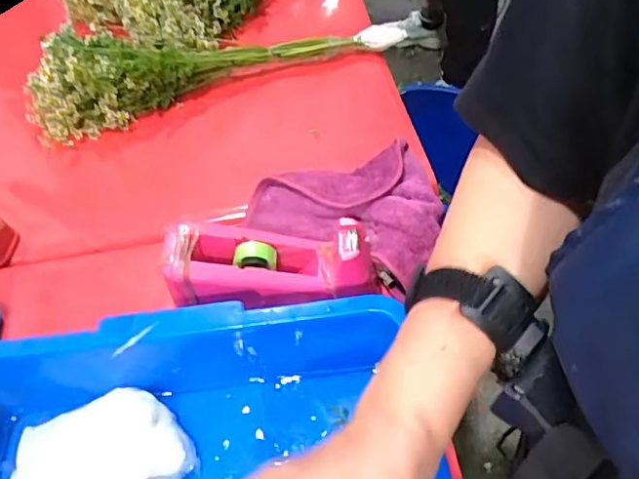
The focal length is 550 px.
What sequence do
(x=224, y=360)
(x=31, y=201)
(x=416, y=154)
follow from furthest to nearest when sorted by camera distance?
(x=31, y=201) → (x=416, y=154) → (x=224, y=360)

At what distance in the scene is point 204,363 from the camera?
1.623 ft

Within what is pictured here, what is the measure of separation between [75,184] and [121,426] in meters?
0.429

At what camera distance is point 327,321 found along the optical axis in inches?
17.73

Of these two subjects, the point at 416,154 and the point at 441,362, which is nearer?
the point at 441,362

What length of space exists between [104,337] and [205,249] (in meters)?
0.131

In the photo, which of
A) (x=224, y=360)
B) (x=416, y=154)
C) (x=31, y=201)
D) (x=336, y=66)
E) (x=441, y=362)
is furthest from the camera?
(x=336, y=66)

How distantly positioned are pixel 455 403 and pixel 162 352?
0.274 metres

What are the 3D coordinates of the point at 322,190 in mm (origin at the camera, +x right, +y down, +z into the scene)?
(3, -56, 630)

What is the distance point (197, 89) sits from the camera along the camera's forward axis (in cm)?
83.8

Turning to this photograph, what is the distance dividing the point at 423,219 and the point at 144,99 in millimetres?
462

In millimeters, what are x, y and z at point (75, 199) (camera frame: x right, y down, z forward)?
(-342, -56, 779)

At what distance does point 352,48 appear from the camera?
86.5 centimetres

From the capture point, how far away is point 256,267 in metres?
0.517

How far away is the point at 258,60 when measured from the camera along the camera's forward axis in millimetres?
848

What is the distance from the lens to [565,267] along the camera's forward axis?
0.227 m

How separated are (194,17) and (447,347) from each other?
77.5 cm

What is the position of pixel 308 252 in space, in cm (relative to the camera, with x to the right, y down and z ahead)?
(-1.1, 1.3, 55.3)

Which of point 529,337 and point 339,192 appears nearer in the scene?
point 529,337

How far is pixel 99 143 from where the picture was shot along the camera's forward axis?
0.793m

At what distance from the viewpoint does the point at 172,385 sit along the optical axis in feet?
1.680

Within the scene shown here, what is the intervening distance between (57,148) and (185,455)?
51.9cm

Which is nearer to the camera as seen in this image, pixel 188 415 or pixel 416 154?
pixel 188 415
